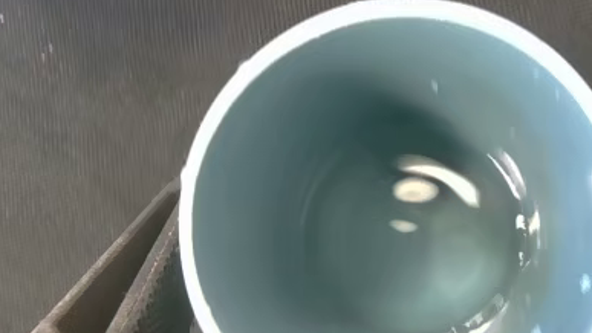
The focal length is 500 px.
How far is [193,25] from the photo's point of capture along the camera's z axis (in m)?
0.207

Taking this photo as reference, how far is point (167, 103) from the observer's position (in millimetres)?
204

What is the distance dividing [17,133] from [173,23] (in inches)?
3.04

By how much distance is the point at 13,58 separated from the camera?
0.225 meters

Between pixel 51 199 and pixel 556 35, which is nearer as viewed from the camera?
pixel 556 35

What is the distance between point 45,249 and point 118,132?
0.177ft

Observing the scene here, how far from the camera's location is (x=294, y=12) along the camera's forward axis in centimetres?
19.8

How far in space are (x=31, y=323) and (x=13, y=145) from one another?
0.071 metres

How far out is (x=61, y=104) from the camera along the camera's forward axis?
215 mm

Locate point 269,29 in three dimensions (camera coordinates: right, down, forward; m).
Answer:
(-0.009, -0.052, 0.199)

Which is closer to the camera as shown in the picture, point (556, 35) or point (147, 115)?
point (556, 35)

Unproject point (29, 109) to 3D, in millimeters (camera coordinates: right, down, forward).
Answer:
(-105, -22, 219)

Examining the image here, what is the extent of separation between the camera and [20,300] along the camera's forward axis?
0.205m

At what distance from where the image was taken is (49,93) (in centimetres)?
21.8

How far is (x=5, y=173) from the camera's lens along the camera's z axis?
216 mm

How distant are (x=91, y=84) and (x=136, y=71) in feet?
0.065
